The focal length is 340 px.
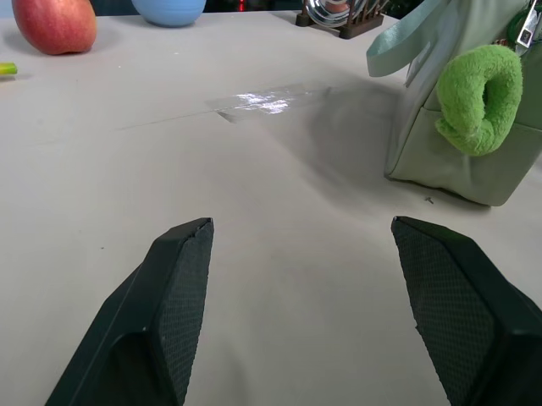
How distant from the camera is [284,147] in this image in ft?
0.993

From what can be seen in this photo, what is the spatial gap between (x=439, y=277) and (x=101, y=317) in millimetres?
71

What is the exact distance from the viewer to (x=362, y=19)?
2.140ft

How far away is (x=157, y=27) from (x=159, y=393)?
633 mm

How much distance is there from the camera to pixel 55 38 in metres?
0.384

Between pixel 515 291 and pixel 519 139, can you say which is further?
pixel 519 139

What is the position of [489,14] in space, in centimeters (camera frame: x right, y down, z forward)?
(13.3, -11.7, 20.2)

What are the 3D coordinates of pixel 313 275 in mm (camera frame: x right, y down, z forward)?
(24, 40, 189)

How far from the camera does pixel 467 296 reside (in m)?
0.065

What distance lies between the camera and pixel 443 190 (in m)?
0.277

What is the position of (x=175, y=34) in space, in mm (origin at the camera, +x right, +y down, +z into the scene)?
(-159, -284, 550)

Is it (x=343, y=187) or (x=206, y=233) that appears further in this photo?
(x=343, y=187)

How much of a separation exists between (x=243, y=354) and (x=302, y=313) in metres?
0.036

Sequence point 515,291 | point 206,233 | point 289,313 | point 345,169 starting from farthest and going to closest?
point 345,169
point 289,313
point 206,233
point 515,291

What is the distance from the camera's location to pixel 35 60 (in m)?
0.400

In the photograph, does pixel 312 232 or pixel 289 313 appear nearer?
pixel 289 313

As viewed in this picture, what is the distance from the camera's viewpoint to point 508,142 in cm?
22.4

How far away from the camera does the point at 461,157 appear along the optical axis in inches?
9.43

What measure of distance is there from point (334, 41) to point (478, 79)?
48.5 centimetres

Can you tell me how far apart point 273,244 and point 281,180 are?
2.83 inches

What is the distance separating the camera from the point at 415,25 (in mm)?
261

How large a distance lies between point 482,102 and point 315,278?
5.78 inches

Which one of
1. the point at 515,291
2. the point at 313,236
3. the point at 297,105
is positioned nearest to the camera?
the point at 515,291
